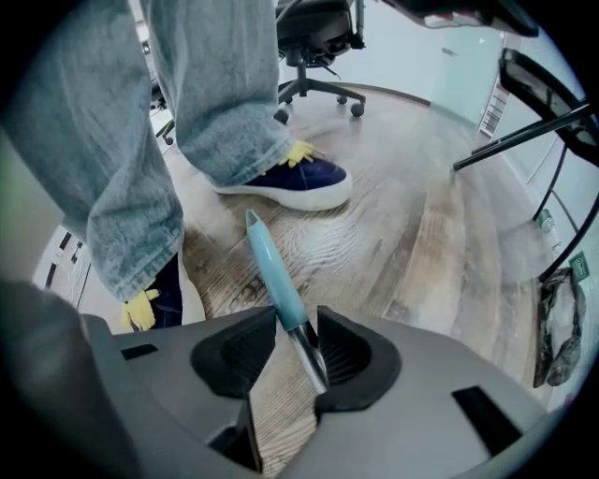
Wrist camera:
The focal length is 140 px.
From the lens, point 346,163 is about 273 mm away.
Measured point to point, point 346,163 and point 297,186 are 165 mm apart.
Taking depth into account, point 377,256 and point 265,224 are 158 mm apart.
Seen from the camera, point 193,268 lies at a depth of 175 mm.
